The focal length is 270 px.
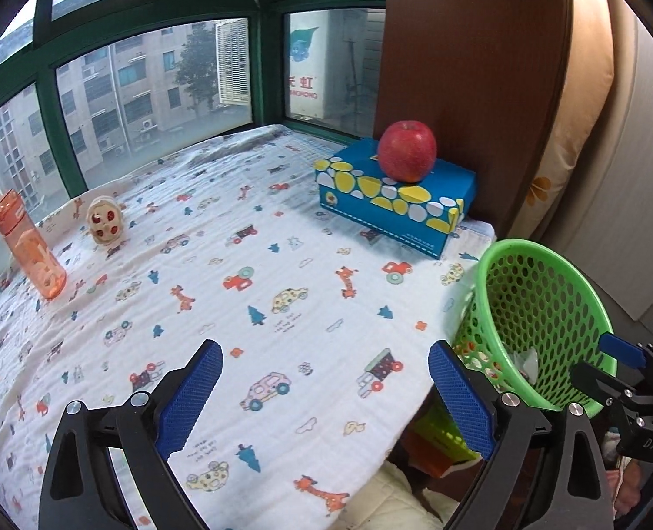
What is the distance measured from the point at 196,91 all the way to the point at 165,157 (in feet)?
0.688

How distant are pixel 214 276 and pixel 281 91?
0.689 m

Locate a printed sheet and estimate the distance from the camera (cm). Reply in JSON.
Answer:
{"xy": [246, 266], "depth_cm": 35.7}

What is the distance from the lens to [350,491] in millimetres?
167

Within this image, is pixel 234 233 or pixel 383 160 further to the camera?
pixel 234 233

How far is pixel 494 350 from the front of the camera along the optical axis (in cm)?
20.7

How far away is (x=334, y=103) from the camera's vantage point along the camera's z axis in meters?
0.927

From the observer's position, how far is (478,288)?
0.841 feet

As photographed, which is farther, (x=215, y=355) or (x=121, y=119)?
(x=121, y=119)

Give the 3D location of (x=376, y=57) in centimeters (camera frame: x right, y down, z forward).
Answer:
(21.7, -90.8, 90.0)

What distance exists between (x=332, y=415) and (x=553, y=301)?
1.297 feet

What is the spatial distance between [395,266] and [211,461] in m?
0.319

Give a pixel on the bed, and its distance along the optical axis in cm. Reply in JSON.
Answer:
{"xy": [237, 292], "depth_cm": 32.6}

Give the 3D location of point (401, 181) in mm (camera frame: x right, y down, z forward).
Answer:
(102, -114, 347)

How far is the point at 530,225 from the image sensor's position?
0.611m

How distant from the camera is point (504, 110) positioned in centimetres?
29.0

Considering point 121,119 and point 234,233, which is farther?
point 121,119

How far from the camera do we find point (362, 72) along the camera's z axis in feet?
2.974

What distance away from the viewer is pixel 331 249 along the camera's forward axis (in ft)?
1.250
